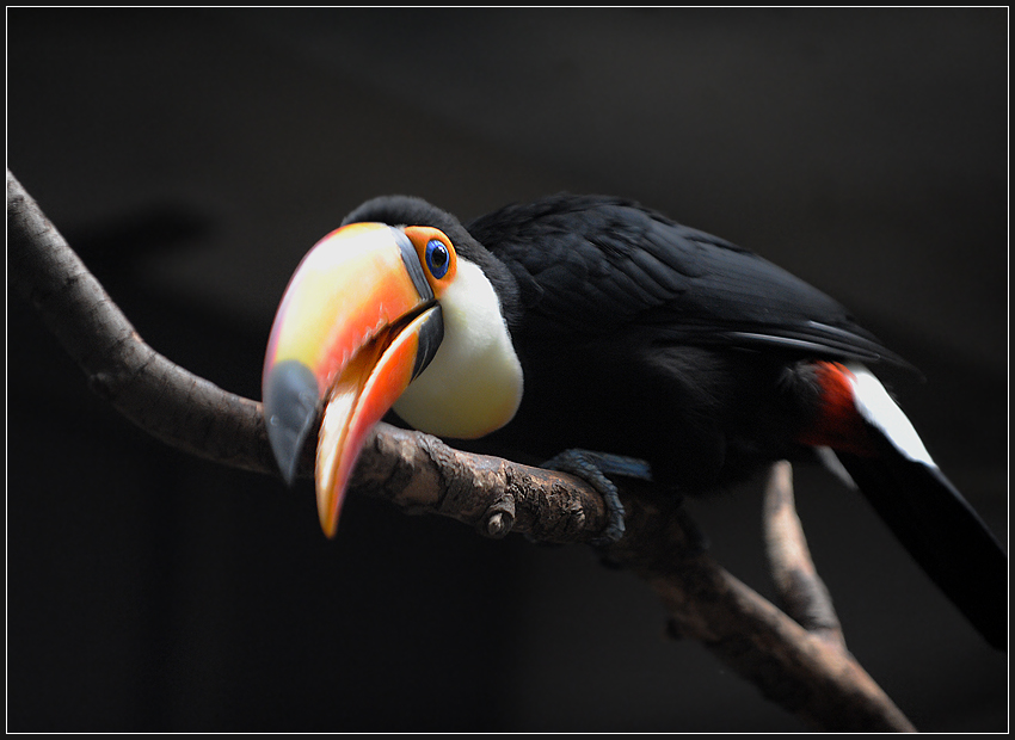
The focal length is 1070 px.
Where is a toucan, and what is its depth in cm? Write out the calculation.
Position in the image: (603, 367)
Edges: (287, 289), (1003, 552)
Size in the image = sqrt((1003 - 287)^2 + (552 - 289)^2) = 763 px
Physical size: about 40.0 cm
Depth = focal length * physical size / size in the image = 1070 * 40.0 / 763 = 56.1 cm
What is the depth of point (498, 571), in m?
0.62
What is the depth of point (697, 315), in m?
0.57
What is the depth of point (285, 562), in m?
0.57
